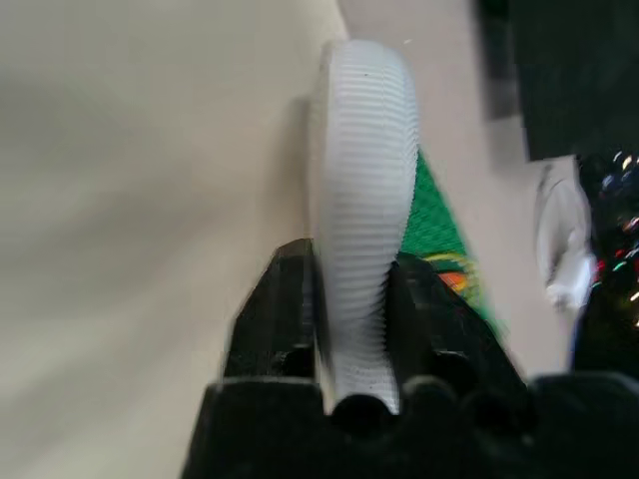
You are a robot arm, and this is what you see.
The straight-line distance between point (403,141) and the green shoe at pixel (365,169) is 1 cm.
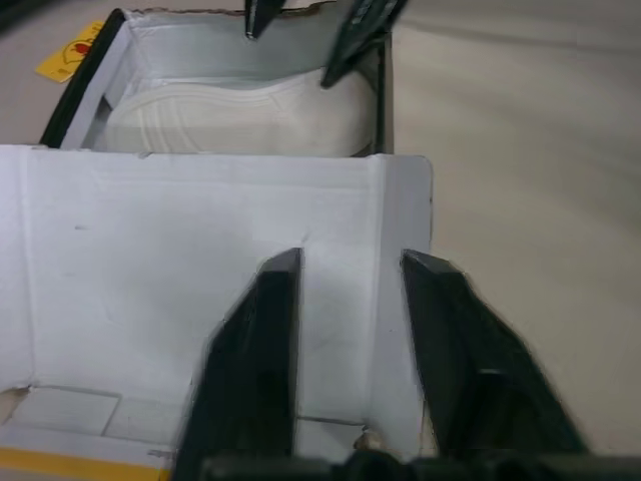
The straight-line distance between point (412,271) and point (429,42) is 25 cm.
